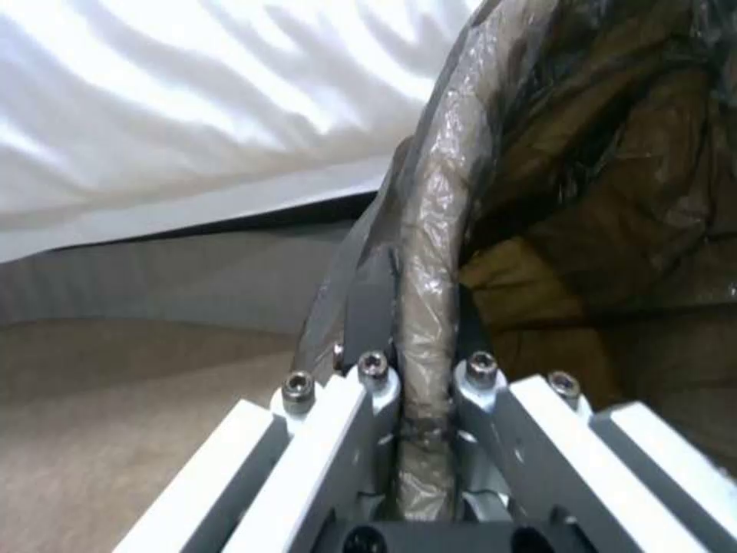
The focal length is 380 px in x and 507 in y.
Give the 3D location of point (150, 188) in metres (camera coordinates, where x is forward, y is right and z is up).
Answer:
(0.377, -0.221, 0.070)

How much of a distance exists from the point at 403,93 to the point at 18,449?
60.7 cm

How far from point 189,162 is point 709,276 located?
1.345 ft

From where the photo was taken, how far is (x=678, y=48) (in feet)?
0.494

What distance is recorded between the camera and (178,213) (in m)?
0.404

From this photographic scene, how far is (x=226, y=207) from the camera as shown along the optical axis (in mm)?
417

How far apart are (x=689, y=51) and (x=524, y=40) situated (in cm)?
9.2

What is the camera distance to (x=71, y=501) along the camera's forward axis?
472 mm

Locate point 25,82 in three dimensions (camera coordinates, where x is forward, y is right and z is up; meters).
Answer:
(0.305, -0.283, 0.122)

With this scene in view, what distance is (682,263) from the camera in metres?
0.198

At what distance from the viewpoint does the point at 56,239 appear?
0.375m

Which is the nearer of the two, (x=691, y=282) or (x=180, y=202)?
(x=691, y=282)

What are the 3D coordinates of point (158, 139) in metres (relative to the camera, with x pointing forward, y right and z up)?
(0.355, -0.200, 0.101)

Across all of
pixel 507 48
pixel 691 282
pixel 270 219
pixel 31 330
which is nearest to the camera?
pixel 507 48

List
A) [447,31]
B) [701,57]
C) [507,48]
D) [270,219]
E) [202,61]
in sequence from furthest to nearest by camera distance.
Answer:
[270,219] → [447,31] → [202,61] → [701,57] → [507,48]

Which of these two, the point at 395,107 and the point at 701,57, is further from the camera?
the point at 395,107

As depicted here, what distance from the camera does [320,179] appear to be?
1.431 ft

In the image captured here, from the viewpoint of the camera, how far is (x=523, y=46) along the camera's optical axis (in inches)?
4.50

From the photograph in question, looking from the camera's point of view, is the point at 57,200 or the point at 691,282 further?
the point at 57,200

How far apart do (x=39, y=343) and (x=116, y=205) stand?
354 mm

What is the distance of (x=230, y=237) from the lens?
20.33 inches

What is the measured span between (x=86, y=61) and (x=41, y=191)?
0.107 metres

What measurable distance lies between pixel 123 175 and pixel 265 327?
0.976ft
